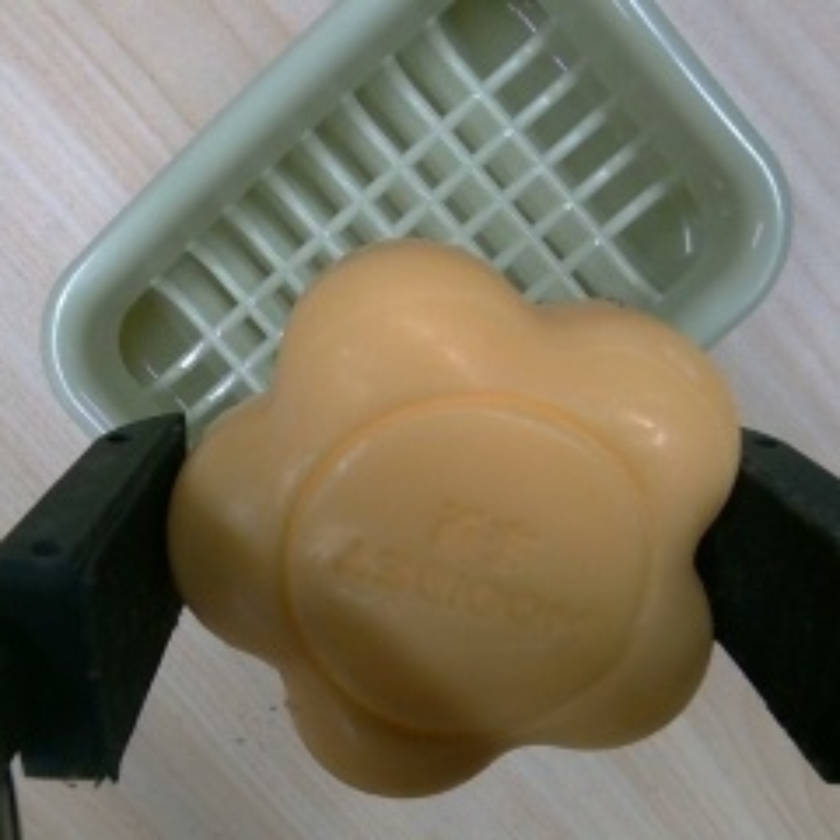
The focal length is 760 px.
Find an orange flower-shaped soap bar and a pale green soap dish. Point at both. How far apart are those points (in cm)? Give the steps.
Orange flower-shaped soap bar: pixel (446, 505), depth ≈ 7.3 cm
Pale green soap dish: pixel (519, 131), depth ≈ 14.4 cm
Gap in the image plane ≈ 6.6 cm
Depth gap = 14.4 - 7.3 = 7.1 cm
Straight-line distance = √(gap in the image plane² + depth gap²) = √(6.6² + 7.1²) = 9.7 cm
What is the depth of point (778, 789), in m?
0.181
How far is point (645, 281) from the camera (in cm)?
14.7
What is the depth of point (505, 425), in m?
0.071
